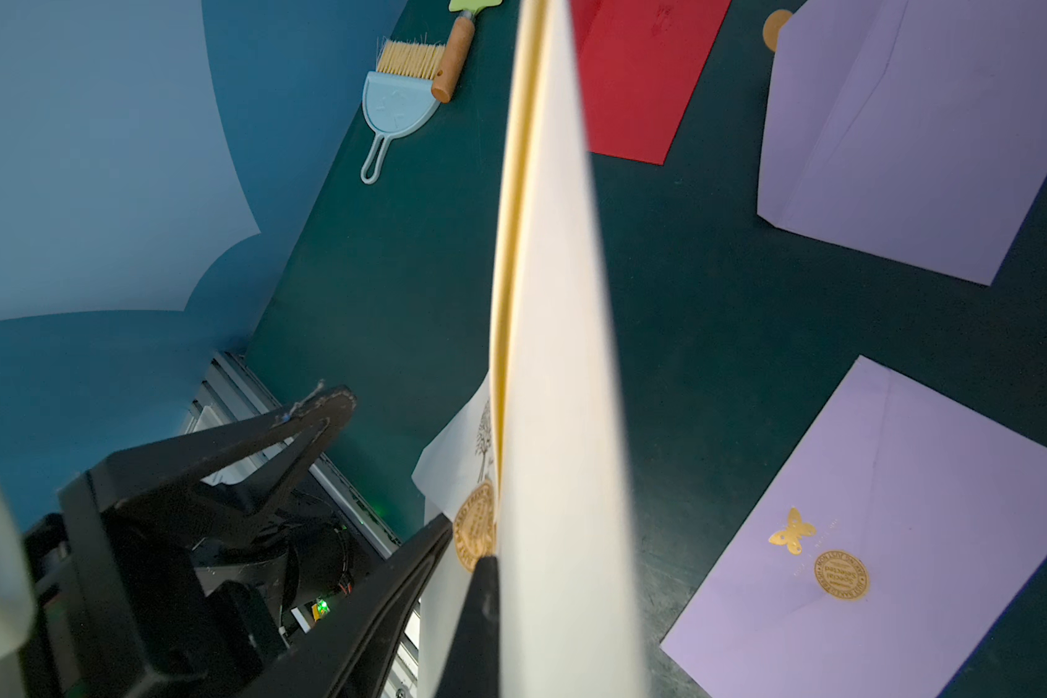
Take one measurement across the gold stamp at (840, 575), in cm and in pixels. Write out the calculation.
Actual size ≈ 2.6 cm
Edge pixels: (826, 591), (857, 559)
Apparent size = √((857 - 826)² + (591 - 559)²) = 45 px
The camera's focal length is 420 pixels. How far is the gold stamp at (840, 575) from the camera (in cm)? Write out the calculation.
Distance = focal length × actual size / apparent size = 420 × 2.6 / 45 = 24.3 cm
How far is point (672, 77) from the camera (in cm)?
34.2
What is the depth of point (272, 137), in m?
0.487
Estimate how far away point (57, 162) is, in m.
0.374
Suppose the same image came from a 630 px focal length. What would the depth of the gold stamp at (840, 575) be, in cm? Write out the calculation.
Distance = focal length × actual size / apparent size = 630 × 2.6 / 45 = 36.4 cm
